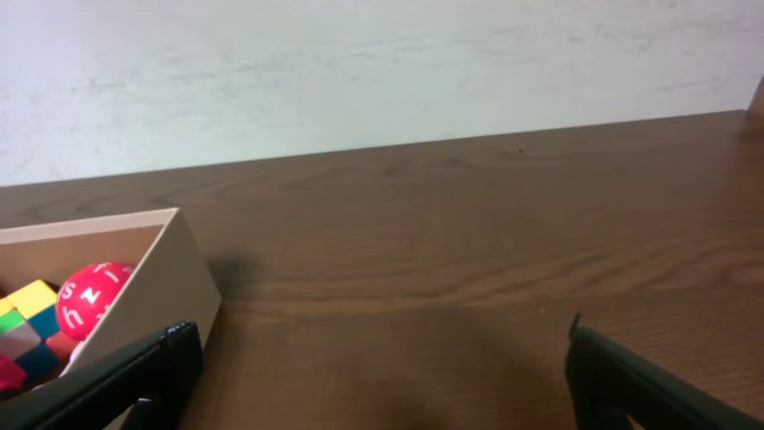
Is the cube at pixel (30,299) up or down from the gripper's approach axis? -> down
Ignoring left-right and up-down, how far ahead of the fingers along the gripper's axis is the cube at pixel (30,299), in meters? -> about 0.178 m
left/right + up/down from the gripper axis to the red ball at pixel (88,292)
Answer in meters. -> left: 0.211 m; down: 0.096 m
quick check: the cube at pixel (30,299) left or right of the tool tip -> left
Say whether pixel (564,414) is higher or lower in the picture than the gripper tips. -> lower
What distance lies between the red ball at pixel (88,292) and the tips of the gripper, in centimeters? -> about 28.0 cm
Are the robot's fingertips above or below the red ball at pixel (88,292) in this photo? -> below
